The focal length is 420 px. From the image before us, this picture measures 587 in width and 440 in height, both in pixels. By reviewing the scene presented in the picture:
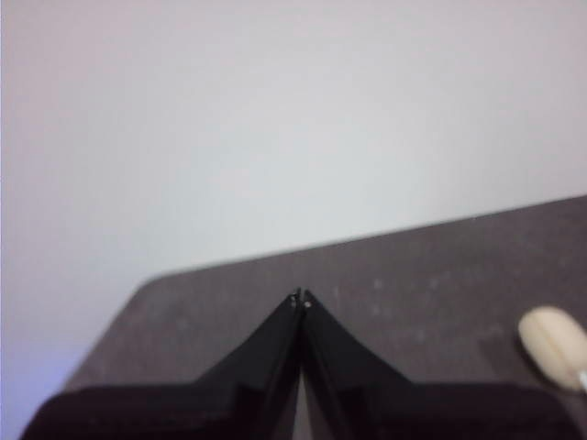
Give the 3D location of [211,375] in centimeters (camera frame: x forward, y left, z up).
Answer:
(8.2, 1.7, -3.0)

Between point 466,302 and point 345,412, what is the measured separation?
0.519m

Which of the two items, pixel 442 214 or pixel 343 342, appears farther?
pixel 442 214

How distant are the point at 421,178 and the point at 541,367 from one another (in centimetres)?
44.1

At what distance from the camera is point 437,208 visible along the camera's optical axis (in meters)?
0.794

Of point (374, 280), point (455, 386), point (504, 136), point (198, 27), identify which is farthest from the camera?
point (504, 136)

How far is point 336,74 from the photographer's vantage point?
0.711 metres

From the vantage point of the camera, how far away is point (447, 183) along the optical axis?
779 millimetres

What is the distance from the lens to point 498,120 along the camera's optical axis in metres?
0.742

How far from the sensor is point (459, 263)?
0.635 m

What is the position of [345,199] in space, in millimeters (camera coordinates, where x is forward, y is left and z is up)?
(783, -85, 40)

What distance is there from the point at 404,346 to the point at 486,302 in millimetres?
134

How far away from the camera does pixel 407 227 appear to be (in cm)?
80.3

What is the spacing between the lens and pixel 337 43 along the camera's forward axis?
69.6 cm

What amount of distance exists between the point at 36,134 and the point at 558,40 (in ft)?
2.970

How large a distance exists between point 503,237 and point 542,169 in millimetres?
192

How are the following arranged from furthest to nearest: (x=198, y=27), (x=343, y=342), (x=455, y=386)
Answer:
1. (x=198, y=27)
2. (x=343, y=342)
3. (x=455, y=386)

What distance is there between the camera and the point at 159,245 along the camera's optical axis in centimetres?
80.5

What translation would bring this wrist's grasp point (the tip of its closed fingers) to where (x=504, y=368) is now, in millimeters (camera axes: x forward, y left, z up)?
(285, -204, -121)

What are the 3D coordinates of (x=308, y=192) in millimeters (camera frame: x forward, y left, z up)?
(776, -15, 52)

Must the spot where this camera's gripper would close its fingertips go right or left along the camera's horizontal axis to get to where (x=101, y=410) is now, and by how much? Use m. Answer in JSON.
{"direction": "left", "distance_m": 0.025}

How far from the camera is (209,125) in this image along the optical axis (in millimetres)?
733

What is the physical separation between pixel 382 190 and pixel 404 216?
2.81 inches

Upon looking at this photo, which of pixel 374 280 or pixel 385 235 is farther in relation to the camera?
pixel 385 235

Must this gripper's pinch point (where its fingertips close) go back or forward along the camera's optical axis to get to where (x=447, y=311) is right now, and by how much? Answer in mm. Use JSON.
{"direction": "forward", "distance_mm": 397}

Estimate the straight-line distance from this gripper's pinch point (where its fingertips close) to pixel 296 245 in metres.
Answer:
0.679

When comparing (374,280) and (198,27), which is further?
(198,27)
